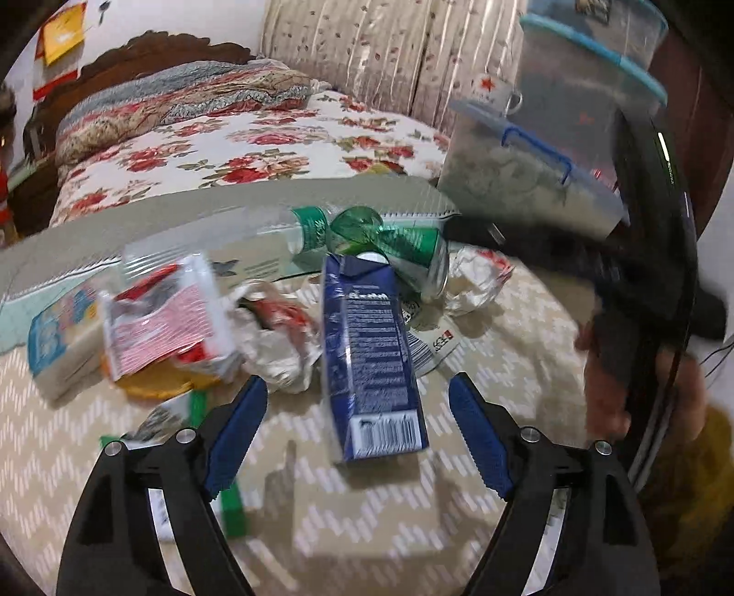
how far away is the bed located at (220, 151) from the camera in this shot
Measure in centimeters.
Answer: Its depth is about 63.1 cm.
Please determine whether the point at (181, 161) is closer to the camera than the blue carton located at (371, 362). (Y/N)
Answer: N
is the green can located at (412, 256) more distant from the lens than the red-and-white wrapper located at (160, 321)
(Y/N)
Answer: Y
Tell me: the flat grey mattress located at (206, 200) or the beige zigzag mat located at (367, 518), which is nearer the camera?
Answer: The nearer one is the beige zigzag mat.
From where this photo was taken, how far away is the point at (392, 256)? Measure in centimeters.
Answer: Roughly 19.5 cm.
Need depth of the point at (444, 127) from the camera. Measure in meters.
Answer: 1.085 m from the camera.
